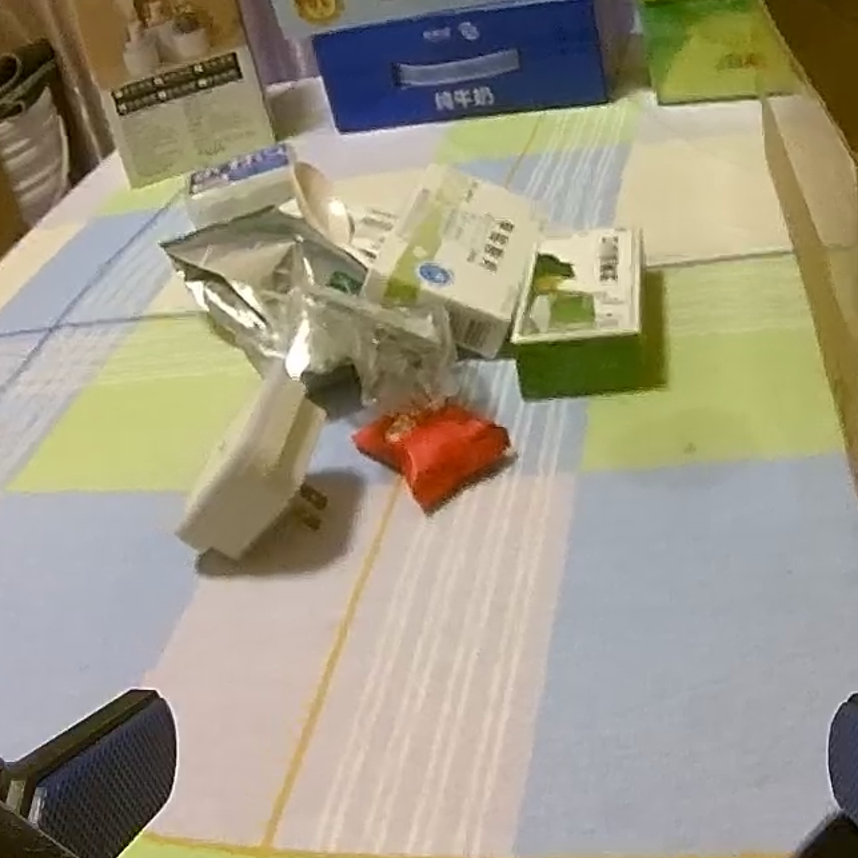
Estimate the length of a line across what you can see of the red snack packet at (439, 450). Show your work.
Actual size ≈ 3.8 cm
Opposite edges: (413, 411), (463, 485)
Size in pixels = √((463 − 413)² + (485 − 411)²) = 89 px
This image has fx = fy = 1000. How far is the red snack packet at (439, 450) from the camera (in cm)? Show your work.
Distance from the camera = focal length × actual size / size in pixels = 1000 × 3.8 / 89 = 42.7 cm
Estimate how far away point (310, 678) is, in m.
0.34
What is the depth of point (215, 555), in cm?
40.3
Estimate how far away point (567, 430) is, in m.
0.43
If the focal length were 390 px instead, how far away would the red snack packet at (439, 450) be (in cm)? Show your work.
Distance from the camera = focal length × actual size / size in pixels = 390 × 3.8 / 89 = 16.7 cm
